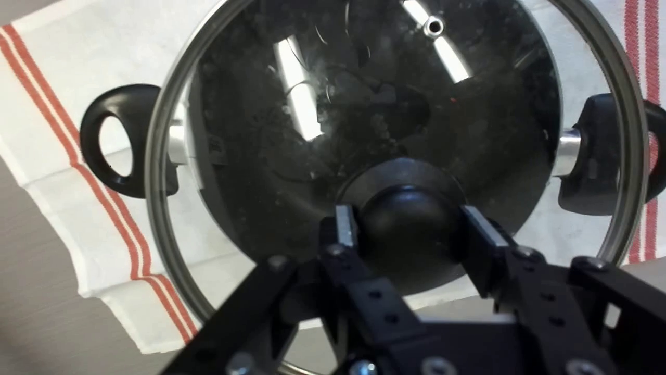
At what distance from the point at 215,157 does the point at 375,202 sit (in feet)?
0.31

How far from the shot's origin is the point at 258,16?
180mm

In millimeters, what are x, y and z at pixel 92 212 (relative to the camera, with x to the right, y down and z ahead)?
(-264, 27, 420)

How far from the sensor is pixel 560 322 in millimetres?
88

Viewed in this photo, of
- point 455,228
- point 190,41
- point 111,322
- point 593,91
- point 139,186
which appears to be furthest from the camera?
point 111,322

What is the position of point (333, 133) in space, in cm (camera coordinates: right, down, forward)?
(0.0, -2.7, 19.4)

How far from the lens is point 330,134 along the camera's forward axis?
0.636ft

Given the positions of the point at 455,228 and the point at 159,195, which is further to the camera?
the point at 159,195

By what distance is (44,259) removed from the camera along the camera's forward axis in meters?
0.45

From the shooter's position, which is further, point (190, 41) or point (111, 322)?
point (111, 322)

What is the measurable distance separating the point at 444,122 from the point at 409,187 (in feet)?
0.19

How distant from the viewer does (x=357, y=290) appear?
98 mm

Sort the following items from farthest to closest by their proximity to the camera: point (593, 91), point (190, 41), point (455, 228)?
point (593, 91) → point (190, 41) → point (455, 228)

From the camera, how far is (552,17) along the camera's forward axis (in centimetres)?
31.0

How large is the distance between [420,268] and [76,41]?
0.37m

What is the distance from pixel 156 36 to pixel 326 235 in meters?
0.29

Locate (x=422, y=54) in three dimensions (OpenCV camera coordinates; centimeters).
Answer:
(4.3, -6.3, 18.3)

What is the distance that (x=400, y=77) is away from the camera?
18.6cm

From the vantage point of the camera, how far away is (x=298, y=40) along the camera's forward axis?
18.2 centimetres

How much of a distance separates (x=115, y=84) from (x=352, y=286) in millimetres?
352

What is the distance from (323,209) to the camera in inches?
8.07

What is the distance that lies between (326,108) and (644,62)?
29.8 cm

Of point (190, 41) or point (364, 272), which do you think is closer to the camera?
point (364, 272)
